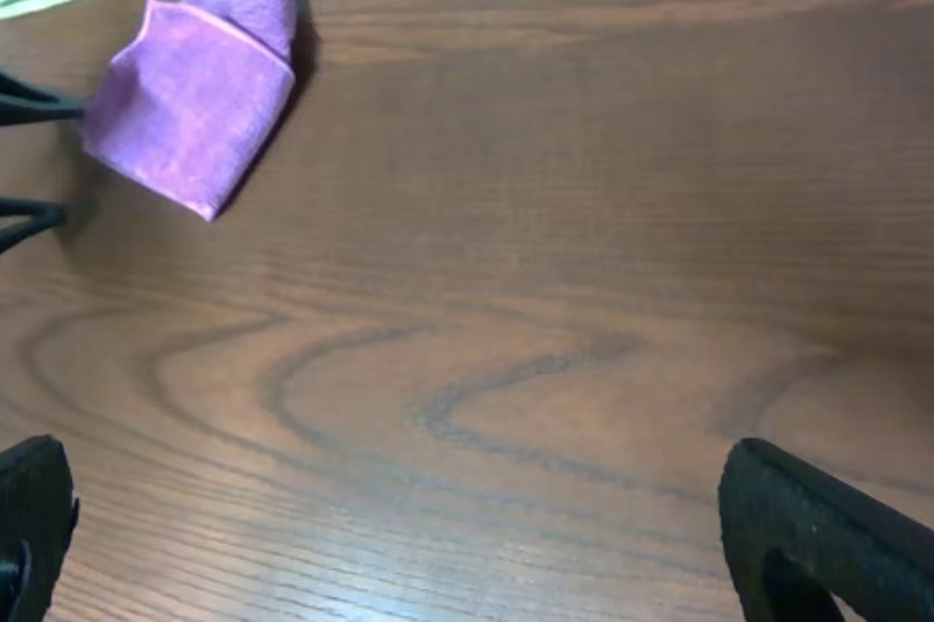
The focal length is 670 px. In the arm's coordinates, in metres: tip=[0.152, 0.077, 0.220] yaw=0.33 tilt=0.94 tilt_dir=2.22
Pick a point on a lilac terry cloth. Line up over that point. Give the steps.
Lilac terry cloth: at (189, 104)
Spot straight below the gripper: (598, 545)
Offset right in the image ≈ -0.225 m
Offset up in the image ≈ 0.268 m
Image right, in the arm's axes = (cos(yaw), sin(yaw)) = (cos(0.33), sin(0.33)) = (0.946, 0.324)
Image up, in the arm's axes = (-sin(yaw), cos(yaw)) = (-0.324, 0.946)
Move = offset right × image right + offset up × image up = -0.225 × (0.946, 0.324) + 0.268 × (-0.324, 0.946) = (-0.300, 0.181) m
Goal = tip + move = (0.152, 0.077) + (-0.300, 0.181) = (-0.148, 0.258) m
Length of the move = √((-0.300)² + 0.181²) = 0.350 m
Lined up before moving (within 0.02 m)? 0.350 ≥ 0.02, so no
